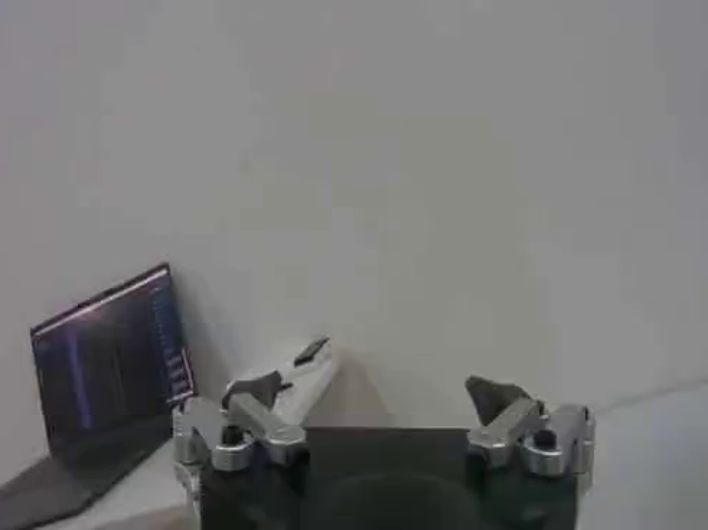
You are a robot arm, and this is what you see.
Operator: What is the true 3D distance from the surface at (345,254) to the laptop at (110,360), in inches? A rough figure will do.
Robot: About 19 in
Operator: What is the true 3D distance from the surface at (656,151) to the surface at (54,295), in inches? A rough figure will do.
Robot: About 41 in
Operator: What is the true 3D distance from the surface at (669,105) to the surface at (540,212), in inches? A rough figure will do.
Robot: About 8 in
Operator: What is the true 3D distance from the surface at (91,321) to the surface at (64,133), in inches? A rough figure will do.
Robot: About 13 in
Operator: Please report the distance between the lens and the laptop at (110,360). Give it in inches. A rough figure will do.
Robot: About 33 in
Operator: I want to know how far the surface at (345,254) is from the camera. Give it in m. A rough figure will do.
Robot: About 0.74 m
